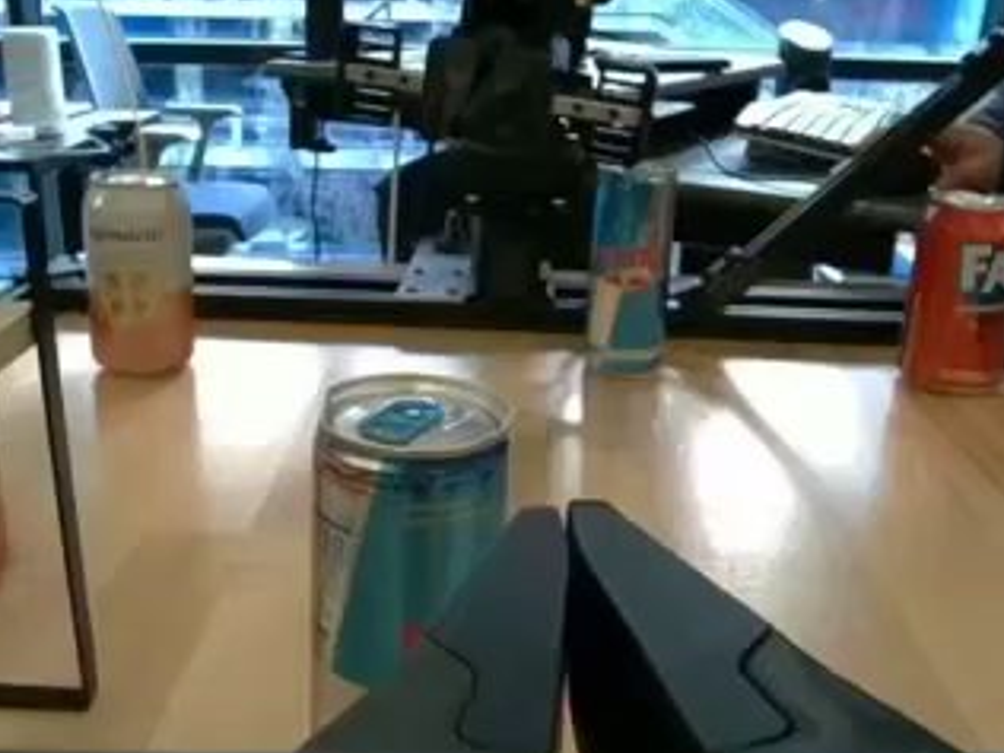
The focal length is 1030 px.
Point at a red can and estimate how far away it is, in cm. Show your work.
Location: (970, 265)
Opposite edges: (946, 390), (986, 193)
Span in pixels = sqrt((986 - 946)^2 + (390 - 193)^2) = 201 px
Physical span: about 12.6 cm
Depth = focal length * physical span / span in pixels = 1030 * 12.6 / 201 = 64.6 cm
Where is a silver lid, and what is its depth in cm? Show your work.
Location: (478, 417)
Opposite edges: (325, 417), (509, 417)
Span in pixels = 509 - 325 = 184 px
Physical span: about 4.7 cm
Depth = focal length * physical span / span in pixels = 1030 * 4.7 / 184 = 26.3 cm
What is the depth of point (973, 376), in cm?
65.8
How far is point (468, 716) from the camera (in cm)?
6.2
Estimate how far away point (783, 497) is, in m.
0.521
